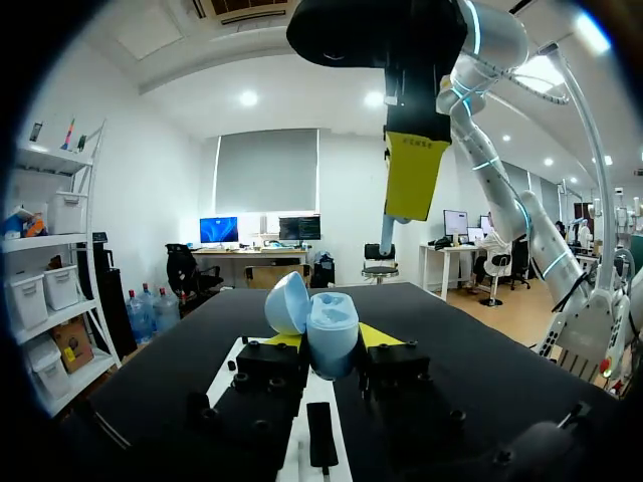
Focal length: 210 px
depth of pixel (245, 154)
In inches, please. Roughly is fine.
Around 106 inches.
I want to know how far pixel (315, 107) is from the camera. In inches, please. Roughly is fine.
Looks like 86 inches.
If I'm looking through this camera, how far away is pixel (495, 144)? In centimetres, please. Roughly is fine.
Somewhere near 238 centimetres.
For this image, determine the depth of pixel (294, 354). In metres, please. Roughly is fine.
About 0.08 metres from the camera.
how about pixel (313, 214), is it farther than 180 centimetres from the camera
yep
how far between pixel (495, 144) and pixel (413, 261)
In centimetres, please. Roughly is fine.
Roughly 247 centimetres in a straight line.
